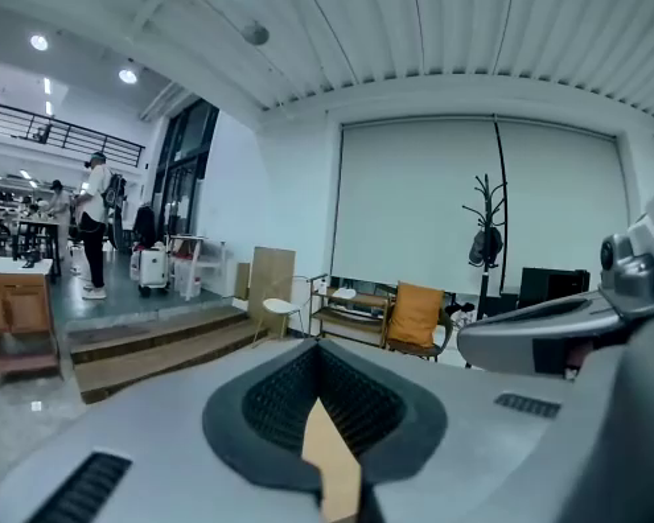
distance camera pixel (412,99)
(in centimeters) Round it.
164 centimeters
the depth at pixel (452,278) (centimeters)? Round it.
179 centimeters
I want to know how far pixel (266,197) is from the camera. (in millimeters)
2423 millimeters
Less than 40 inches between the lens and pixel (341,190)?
No
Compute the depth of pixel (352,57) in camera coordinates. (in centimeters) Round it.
140 centimeters
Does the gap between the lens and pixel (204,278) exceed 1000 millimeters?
Yes
